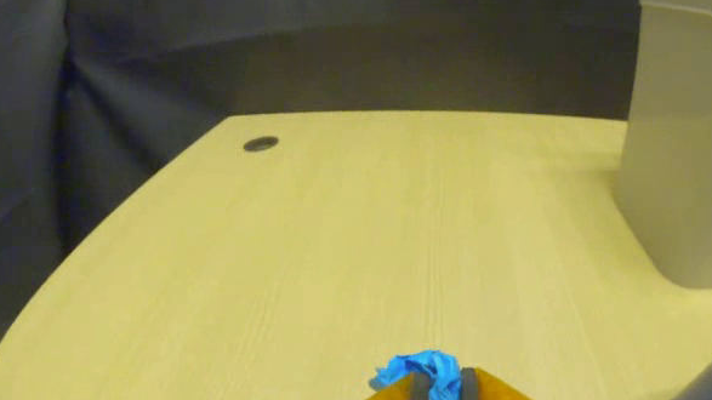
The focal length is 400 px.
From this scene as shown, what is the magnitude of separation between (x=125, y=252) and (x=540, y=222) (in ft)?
1.566

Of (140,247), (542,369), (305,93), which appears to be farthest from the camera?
(305,93)

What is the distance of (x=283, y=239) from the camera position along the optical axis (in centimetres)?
40.0

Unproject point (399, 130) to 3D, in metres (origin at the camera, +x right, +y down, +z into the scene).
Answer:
(0.069, -0.130, 0.625)

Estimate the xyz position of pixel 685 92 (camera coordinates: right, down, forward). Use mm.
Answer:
(284, -115, 239)

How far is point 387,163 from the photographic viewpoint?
20.76 inches

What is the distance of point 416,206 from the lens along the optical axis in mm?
428

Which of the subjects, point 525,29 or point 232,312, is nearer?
point 232,312

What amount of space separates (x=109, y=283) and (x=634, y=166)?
0.601 metres

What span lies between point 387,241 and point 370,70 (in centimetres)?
42.9

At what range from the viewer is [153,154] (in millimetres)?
853

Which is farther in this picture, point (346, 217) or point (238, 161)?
point (238, 161)

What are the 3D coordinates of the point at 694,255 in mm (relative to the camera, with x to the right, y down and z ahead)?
(288, 54, 238)

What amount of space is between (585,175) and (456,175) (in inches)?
6.99

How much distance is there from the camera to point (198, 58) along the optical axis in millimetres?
697

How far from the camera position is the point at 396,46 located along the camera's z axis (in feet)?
2.084

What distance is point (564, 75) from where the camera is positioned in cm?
60.2

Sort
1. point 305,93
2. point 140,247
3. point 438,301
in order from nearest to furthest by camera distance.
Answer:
1. point 438,301
2. point 140,247
3. point 305,93

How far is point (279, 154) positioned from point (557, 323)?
467mm

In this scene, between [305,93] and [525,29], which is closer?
[525,29]

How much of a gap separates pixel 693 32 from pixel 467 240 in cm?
31.6

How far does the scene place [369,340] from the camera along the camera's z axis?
0.895 feet

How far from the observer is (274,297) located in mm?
326
